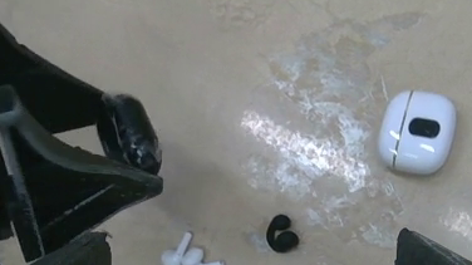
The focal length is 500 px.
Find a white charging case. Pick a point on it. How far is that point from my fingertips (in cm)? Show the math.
Where the fingertips would meet: at (251, 241), depth ≈ 14.9 cm
White charging case: at (417, 131), depth ≈ 30.7 cm
Forward = object depth - fingertip depth = 30.7 - 14.9 = 15.8 cm
Right of the fingertips ≈ 10.2 cm
Down from the fingertips ≈ -5.0 cm
Straight-line distance = √(forward² + right² + down²) = √(15.8² + 10.2² + (-5.0)²) = 19.5 cm
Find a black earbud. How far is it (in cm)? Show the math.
Position in the image: (284, 243)
Edges: (273, 218), (288, 250)
Apparent size = √((288 - 273)² + (250 - 218)²) = 35 px
True size ≈ 2.5 cm
Depth = focal length × true size / apparent size = 500 × 2.5 / 35 = 35.7 cm
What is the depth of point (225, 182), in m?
0.379
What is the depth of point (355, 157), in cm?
34.4
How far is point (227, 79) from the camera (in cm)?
39.9
